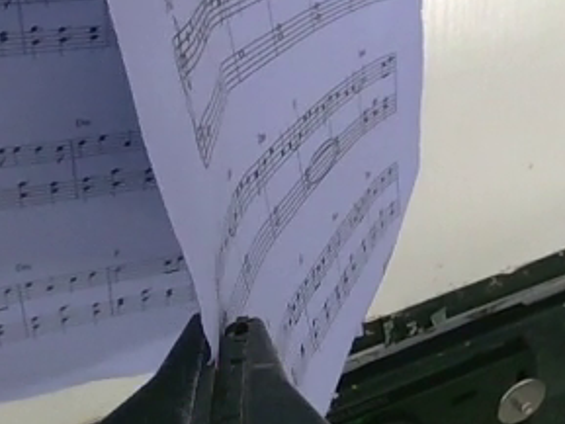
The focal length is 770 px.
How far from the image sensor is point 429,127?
30.7 cm

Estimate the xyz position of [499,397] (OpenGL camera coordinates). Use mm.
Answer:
(114, -98, -403)

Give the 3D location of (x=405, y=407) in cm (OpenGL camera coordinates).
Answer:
(6.1, -9.7, -37.8)

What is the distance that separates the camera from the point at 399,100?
10.97 inches

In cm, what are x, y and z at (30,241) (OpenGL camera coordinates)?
(-8.7, -1.0, -26.1)

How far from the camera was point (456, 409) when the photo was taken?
1.292 feet

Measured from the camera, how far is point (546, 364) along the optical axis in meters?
0.406

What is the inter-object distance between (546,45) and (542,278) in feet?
0.397

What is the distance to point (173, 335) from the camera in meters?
0.303

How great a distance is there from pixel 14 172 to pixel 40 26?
4.9 centimetres

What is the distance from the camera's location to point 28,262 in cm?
26.4

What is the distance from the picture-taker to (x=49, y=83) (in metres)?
0.241

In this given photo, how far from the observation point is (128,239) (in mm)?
276

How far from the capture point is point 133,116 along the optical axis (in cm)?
25.5
